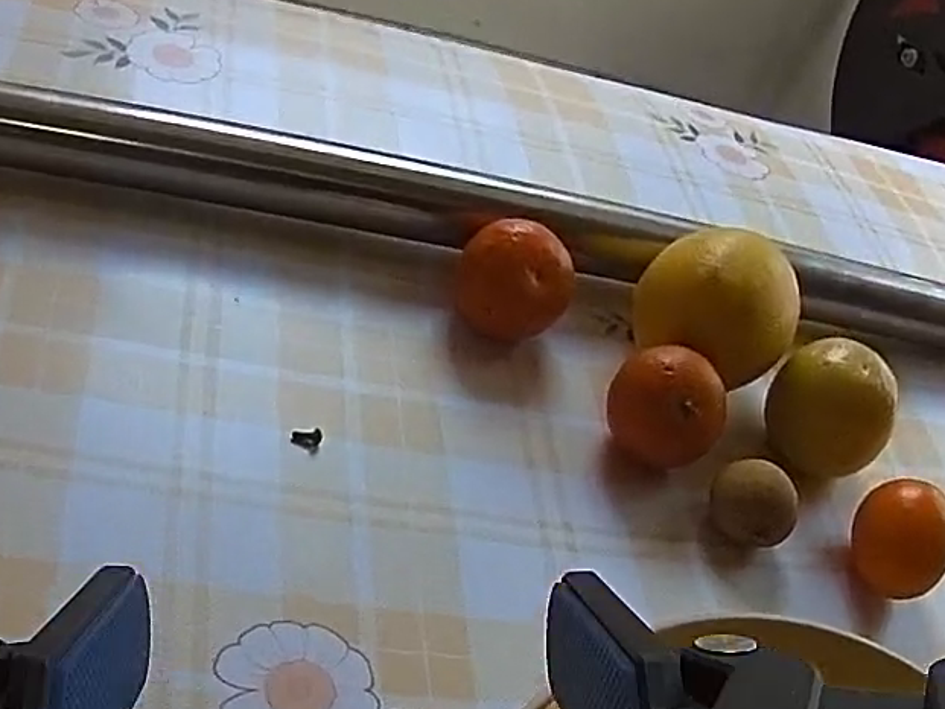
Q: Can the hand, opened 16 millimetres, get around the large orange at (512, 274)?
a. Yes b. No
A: b. No
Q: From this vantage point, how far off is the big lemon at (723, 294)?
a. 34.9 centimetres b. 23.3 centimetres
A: a. 34.9 centimetres
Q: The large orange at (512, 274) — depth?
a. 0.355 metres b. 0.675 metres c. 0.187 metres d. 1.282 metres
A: a. 0.355 metres
